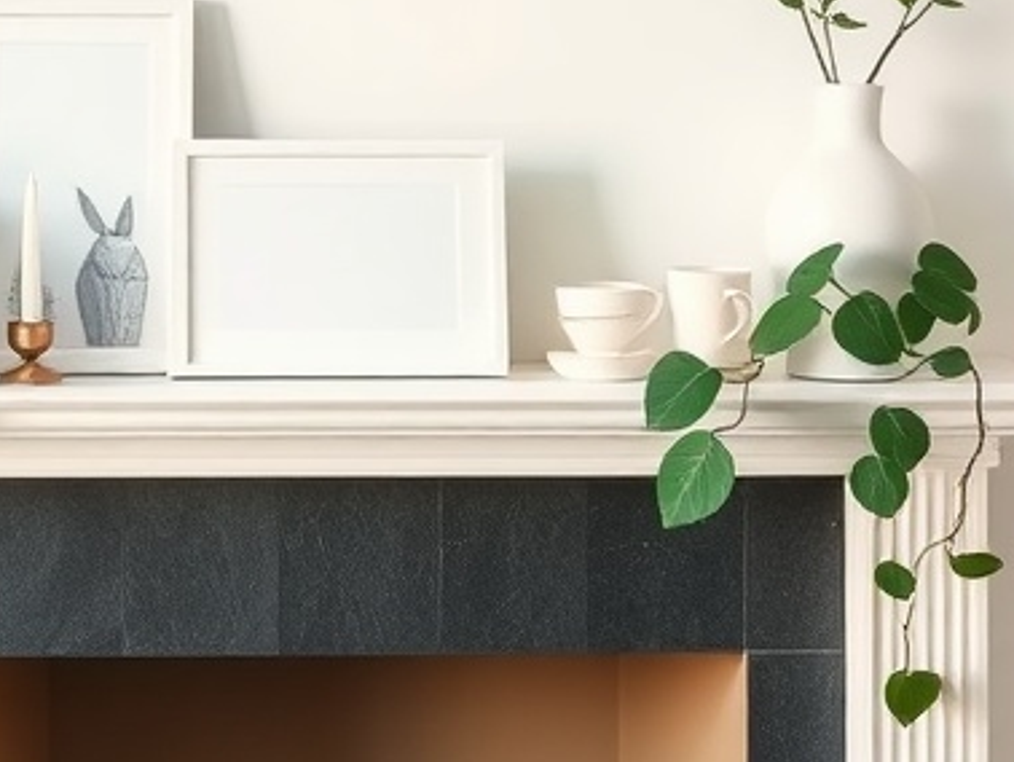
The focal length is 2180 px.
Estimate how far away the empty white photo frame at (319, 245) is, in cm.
233.8
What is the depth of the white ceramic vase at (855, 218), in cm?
230.9
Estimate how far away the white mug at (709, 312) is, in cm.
229.1
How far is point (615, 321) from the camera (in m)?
2.266
